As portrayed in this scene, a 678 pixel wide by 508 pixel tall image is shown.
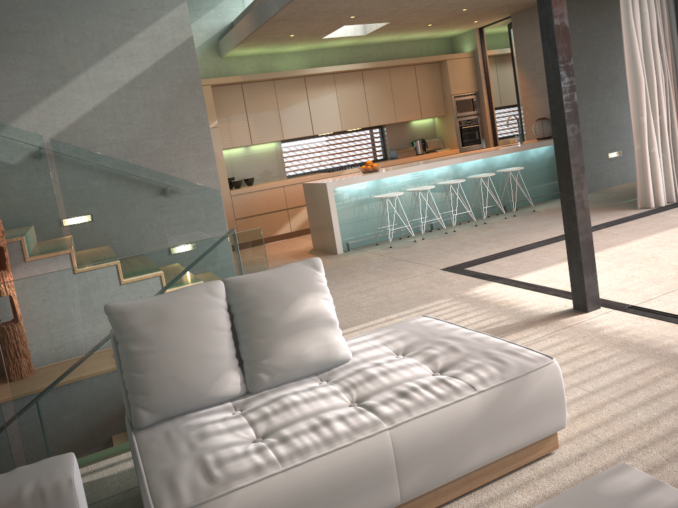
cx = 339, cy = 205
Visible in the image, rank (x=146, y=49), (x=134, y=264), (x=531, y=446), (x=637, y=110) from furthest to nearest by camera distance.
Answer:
(x=637, y=110)
(x=146, y=49)
(x=134, y=264)
(x=531, y=446)

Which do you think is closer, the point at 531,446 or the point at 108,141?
the point at 531,446

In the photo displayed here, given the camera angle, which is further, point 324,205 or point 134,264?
point 324,205

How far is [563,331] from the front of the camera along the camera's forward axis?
3617 millimetres

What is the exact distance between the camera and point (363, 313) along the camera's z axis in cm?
464

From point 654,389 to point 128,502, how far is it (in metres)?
2.42

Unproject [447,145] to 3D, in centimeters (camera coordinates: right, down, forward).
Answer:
(199, -109, 1068)

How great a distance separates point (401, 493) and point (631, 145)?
8.79 m

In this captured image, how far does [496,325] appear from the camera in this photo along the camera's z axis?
3905 millimetres

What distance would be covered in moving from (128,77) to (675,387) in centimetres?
554

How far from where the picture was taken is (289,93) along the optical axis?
30.5ft

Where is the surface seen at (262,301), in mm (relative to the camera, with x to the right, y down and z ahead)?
(-330, 416, 2523)

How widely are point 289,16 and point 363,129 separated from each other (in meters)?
3.67

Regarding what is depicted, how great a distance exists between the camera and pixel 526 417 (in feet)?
7.33

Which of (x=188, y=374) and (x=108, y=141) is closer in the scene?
(x=188, y=374)

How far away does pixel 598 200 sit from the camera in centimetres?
809

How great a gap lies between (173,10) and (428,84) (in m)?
5.27

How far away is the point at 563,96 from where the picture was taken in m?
3.72

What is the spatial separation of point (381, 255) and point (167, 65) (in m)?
3.17

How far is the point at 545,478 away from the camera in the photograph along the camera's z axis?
2.21 metres

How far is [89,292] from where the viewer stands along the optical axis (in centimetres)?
286

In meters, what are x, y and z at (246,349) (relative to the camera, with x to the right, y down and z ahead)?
(-0.39, 0.61, 2.48)

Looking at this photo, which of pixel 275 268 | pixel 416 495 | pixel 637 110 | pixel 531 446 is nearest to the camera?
pixel 416 495
